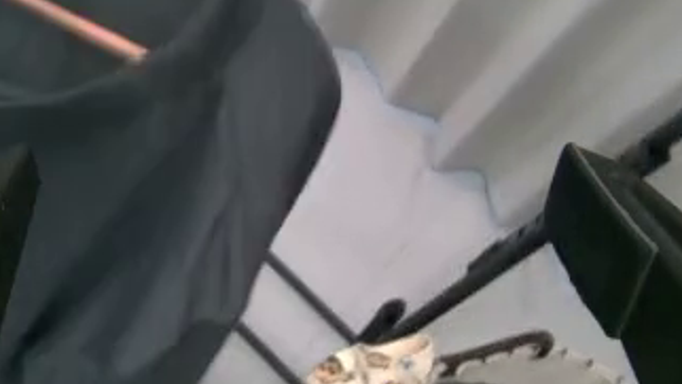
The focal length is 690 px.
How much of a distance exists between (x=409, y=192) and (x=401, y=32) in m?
0.344

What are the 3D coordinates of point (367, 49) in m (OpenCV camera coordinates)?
(0.056, -0.331, 1.603)

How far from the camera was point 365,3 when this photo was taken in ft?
4.957

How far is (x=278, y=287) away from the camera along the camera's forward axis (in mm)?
1249

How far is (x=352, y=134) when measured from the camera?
4.934 feet

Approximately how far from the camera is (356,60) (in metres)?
1.614

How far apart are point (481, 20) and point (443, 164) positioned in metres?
0.326

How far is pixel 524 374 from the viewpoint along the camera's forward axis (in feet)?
2.994

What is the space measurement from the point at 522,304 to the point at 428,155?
370 millimetres

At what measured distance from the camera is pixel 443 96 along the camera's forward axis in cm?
154.0

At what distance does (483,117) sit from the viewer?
1.414 meters

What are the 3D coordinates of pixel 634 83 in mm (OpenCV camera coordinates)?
(503, -189, 1261)

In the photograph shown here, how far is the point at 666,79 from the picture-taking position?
1224 millimetres

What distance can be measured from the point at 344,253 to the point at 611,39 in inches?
23.79

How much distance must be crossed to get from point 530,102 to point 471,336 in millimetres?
469

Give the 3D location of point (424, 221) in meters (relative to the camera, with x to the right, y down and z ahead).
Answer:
(0.169, 0.060, 1.475)

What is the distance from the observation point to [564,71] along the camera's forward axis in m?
1.306
